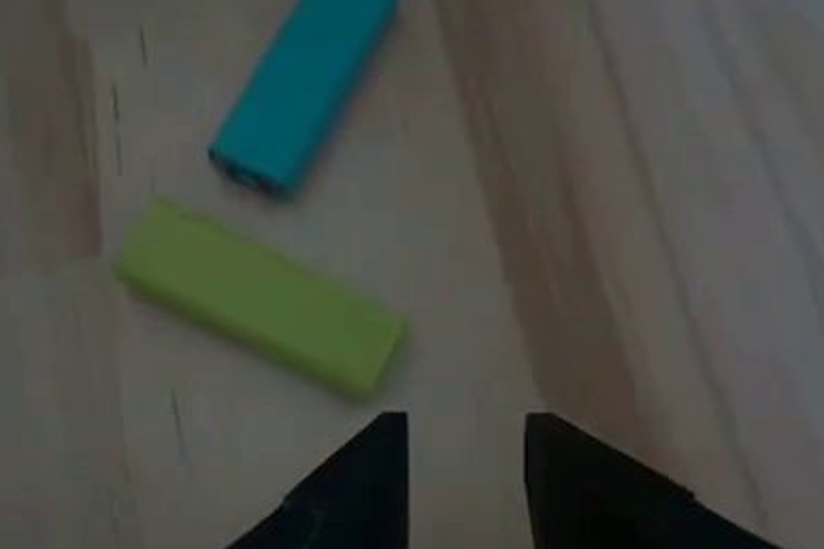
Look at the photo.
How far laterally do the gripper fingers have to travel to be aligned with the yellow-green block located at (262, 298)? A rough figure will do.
5 cm to the left
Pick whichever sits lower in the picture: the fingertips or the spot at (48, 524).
the spot at (48, 524)
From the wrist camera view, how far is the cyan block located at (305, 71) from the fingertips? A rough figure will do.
13 cm
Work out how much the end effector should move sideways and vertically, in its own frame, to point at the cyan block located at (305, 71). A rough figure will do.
4 cm to the left, 6 cm up
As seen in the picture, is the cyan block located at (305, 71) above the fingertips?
yes
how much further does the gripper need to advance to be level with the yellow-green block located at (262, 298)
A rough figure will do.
7 cm
